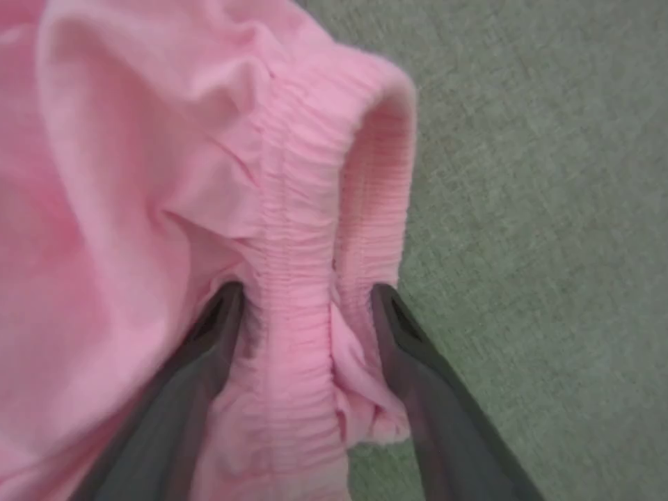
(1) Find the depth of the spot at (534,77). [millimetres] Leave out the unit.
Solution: 111
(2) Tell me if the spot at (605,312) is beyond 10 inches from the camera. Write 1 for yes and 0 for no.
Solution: 0
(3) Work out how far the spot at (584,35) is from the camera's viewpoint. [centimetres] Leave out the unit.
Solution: 11.4
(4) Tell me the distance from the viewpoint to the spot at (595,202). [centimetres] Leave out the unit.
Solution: 12.0
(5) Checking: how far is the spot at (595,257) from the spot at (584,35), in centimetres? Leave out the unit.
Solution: 7.4
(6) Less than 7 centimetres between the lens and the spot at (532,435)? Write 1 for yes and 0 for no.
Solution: 0
